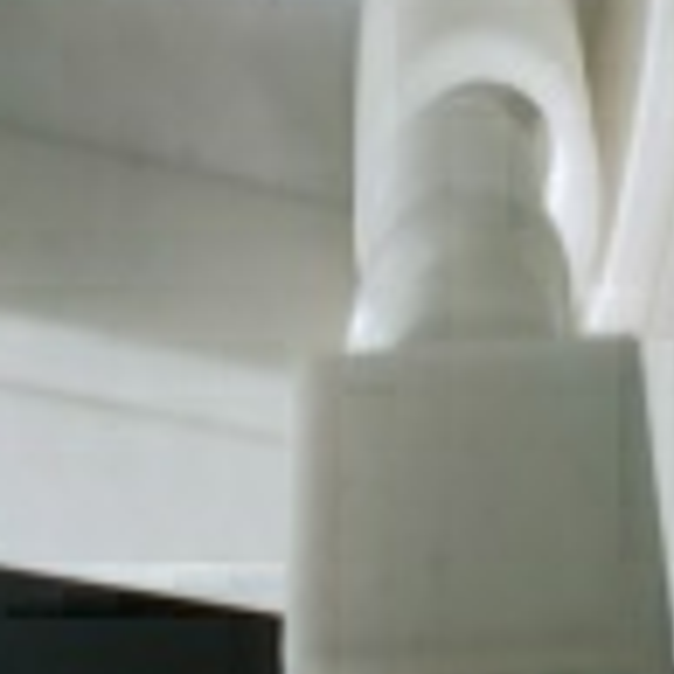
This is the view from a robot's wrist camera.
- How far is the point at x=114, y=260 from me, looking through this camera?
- 6.4 in
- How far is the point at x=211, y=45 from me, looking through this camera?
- 6.6 in
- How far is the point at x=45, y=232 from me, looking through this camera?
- 6.5 in
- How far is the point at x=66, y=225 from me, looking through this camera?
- 6.5 in
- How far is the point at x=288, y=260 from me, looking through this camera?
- 6.7 in
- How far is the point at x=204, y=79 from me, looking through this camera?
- 6.7 in
